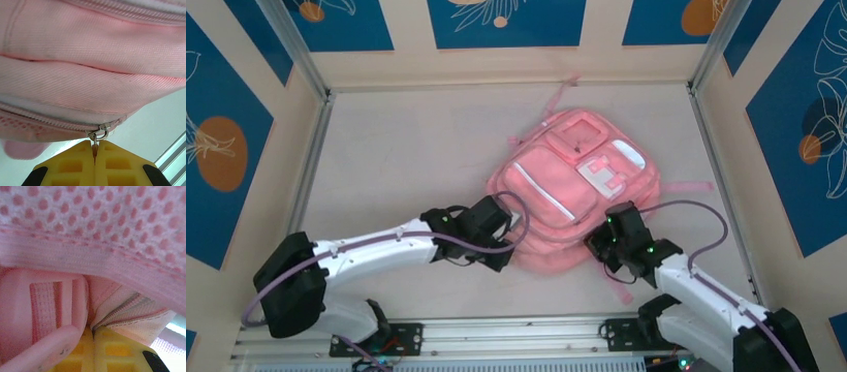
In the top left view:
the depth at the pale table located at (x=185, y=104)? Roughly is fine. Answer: about 0.21 m
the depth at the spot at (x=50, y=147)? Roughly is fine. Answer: about 0.16 m
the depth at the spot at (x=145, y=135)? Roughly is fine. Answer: about 0.19 m
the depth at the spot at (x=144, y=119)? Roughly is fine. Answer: about 0.19 m
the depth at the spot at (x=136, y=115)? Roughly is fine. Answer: about 0.19 m
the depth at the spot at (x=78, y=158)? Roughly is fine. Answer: about 0.07 m
